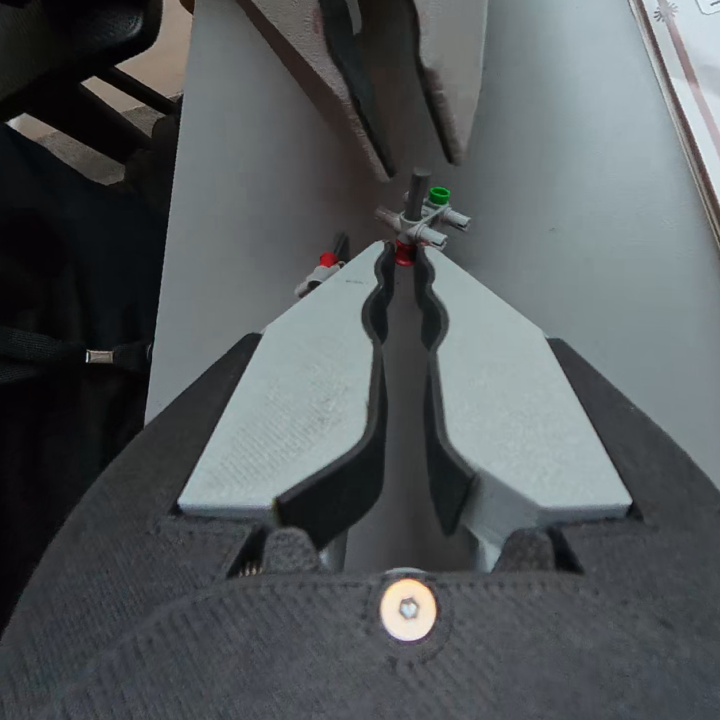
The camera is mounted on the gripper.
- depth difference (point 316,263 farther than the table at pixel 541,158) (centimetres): 4
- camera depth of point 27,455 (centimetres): 27
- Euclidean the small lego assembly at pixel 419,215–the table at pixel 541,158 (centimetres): 5
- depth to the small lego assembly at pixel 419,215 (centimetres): 13
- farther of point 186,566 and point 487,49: point 487,49
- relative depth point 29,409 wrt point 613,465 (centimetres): 20
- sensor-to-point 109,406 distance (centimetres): 29
